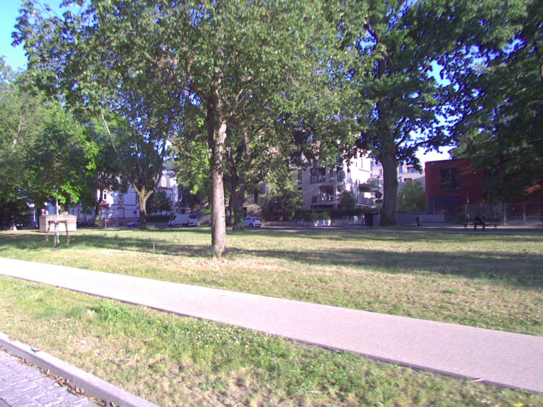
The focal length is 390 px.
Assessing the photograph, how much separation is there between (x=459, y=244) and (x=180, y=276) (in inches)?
404

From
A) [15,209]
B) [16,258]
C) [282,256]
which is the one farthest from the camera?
[15,209]

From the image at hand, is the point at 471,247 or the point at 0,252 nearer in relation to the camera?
the point at 471,247

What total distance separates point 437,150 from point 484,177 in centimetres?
2248

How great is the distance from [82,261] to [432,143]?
2768 cm

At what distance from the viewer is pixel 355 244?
15.9 meters

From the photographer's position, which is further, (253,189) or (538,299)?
(253,189)

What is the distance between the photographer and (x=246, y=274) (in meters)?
8.34

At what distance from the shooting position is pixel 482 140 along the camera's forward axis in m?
49.3

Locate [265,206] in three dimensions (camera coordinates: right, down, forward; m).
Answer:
(-0.85, 0.40, 55.39)

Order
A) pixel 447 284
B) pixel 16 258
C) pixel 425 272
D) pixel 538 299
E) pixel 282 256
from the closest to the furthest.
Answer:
pixel 538 299 → pixel 447 284 → pixel 425 272 → pixel 282 256 → pixel 16 258

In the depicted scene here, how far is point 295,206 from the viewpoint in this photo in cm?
5516

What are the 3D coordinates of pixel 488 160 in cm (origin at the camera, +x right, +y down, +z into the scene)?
(2321, -444, 4573)

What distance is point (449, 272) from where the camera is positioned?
8031 millimetres

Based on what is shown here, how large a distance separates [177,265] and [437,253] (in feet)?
24.9

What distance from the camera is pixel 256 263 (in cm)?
944

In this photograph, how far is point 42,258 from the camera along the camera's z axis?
42.0ft

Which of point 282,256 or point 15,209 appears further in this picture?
point 15,209

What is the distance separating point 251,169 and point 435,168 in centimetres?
4850

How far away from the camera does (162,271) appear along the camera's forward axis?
30.0ft

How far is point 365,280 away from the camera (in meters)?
7.26

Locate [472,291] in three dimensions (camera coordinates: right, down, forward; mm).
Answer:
(2959, 1279, 6211)

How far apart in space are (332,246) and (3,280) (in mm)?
11065
